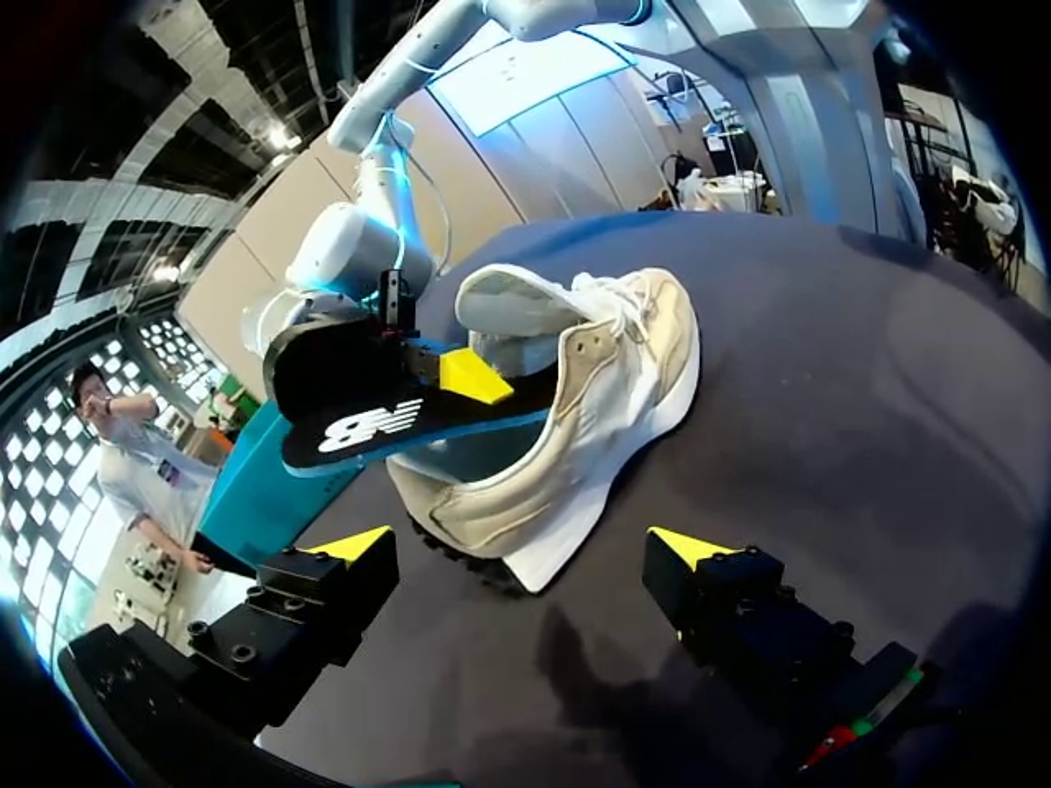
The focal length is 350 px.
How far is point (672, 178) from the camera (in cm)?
216.3
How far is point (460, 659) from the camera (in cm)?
19.1
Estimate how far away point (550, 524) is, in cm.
19.3
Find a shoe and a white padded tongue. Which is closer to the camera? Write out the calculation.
Shoe: at (516, 496), depth ≈ 17.2 cm
White padded tongue: at (501, 299), depth ≈ 19.6 cm
Comparison: 17.2 < 19.6
Answer: shoe
